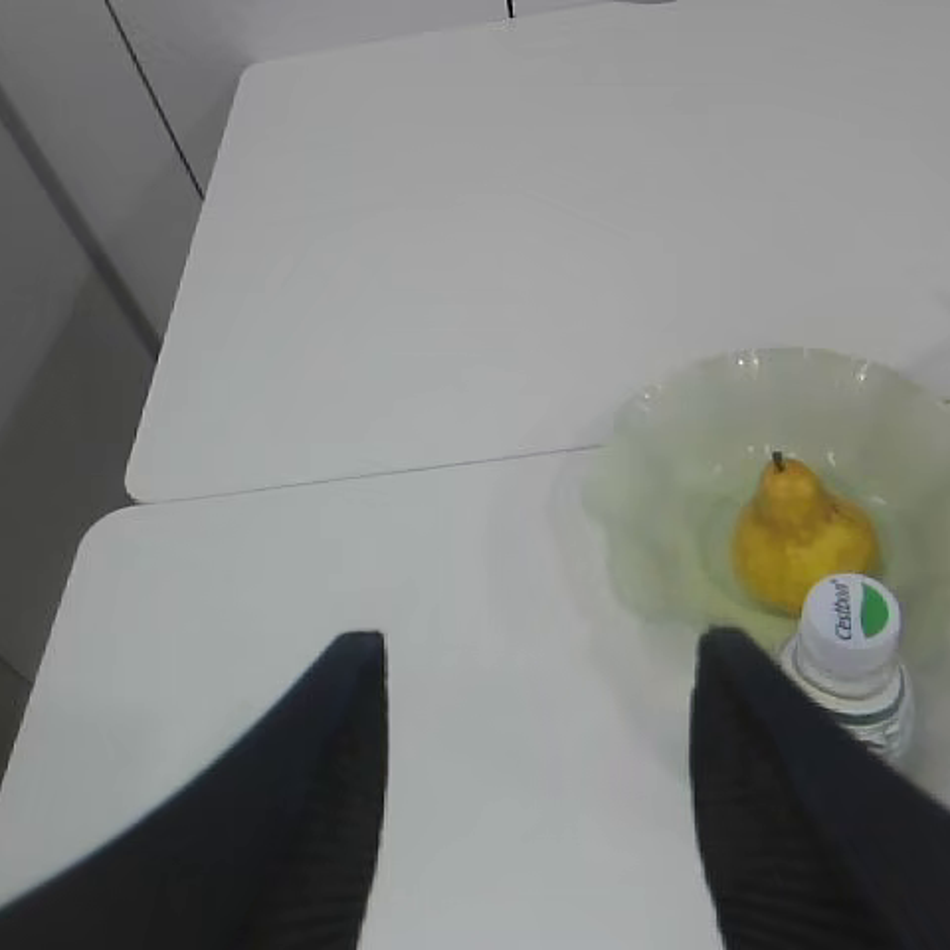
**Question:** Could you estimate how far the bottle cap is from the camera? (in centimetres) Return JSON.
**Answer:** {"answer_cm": 33.2}

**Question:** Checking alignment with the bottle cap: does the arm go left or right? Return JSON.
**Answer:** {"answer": "right"}

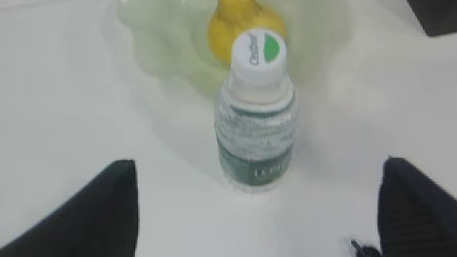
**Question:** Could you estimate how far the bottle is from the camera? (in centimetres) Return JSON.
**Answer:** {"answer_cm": 28.9}

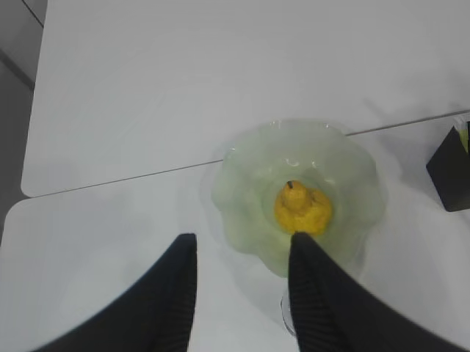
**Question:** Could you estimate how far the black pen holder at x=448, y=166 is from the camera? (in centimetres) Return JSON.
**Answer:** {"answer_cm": 45.4}

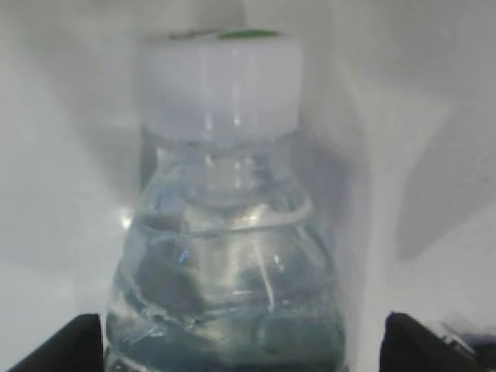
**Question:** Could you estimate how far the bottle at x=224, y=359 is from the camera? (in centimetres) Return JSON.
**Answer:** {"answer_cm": 12.8}

